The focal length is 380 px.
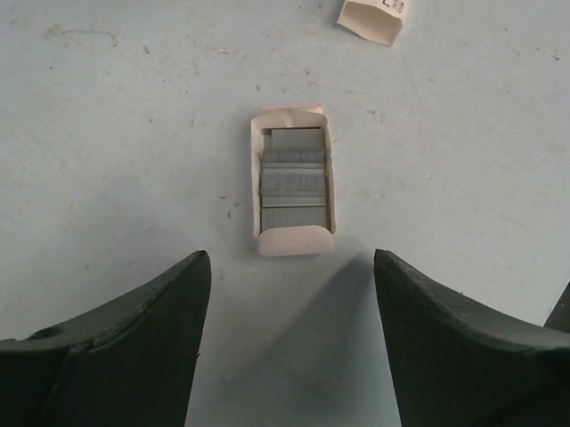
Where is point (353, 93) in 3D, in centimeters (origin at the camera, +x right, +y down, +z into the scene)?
(3.3, -5.7, 18.1)

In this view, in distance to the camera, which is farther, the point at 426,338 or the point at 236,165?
the point at 236,165

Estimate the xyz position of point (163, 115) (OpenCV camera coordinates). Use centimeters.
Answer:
(-5.7, -4.7, 18.2)

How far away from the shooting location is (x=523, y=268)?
15.1cm

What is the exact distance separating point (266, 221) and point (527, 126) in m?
0.13

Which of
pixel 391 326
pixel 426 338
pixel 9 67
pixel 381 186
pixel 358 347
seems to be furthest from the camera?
pixel 9 67

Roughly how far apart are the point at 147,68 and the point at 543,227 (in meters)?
0.20

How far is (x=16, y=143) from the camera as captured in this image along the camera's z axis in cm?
18.1

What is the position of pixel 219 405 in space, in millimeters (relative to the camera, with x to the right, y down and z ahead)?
(-24, 71, 141)

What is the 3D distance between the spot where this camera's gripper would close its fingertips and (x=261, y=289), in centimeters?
1.8

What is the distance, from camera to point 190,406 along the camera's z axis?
0.463 feet

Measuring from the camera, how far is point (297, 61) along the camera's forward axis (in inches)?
7.43

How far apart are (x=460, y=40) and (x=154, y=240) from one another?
0.575 feet

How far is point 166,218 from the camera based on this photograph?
165 millimetres

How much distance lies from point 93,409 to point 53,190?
0.14 meters

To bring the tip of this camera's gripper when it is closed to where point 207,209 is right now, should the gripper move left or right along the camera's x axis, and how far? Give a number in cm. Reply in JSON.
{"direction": "left", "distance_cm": 3.6}

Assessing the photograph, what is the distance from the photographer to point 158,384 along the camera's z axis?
9.3 cm

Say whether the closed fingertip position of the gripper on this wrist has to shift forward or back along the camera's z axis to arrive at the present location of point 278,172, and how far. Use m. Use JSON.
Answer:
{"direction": "forward", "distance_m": 0.020}

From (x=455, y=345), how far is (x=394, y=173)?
10.5 centimetres

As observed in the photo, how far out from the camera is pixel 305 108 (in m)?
0.18

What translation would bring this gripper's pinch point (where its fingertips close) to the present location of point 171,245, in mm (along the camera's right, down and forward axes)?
(-50, -5, 12)

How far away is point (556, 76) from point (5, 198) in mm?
262

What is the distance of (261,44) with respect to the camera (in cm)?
19.3

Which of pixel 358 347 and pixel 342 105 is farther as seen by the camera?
pixel 342 105

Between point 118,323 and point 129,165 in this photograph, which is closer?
point 118,323

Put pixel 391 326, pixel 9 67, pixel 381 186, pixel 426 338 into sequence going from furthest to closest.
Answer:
pixel 9 67
pixel 381 186
pixel 391 326
pixel 426 338

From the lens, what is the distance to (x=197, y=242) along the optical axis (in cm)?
16.1
